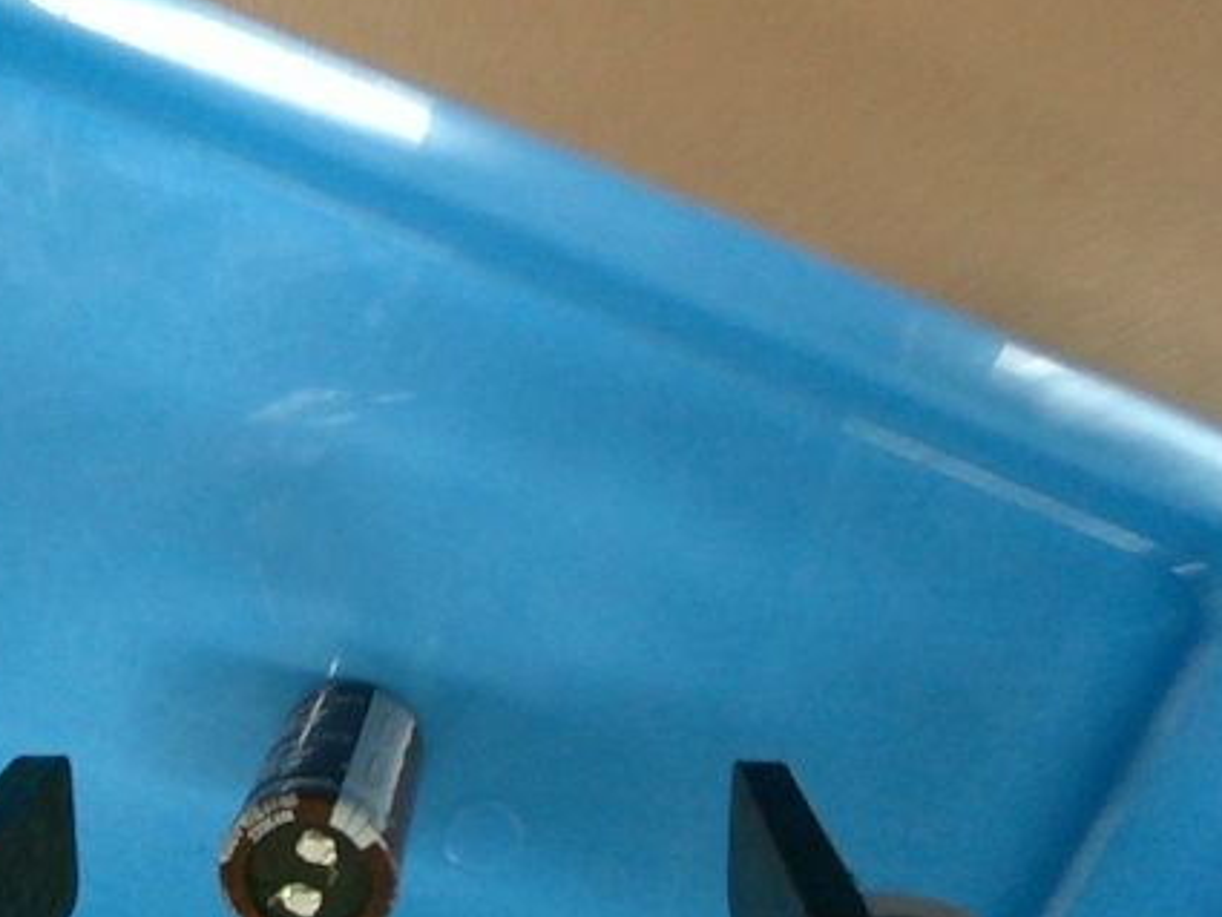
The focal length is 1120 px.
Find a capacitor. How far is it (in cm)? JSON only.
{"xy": [317, 814], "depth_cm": 18.5}
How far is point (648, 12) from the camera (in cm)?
20.6
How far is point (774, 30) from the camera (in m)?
0.205
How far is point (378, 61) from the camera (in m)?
0.210
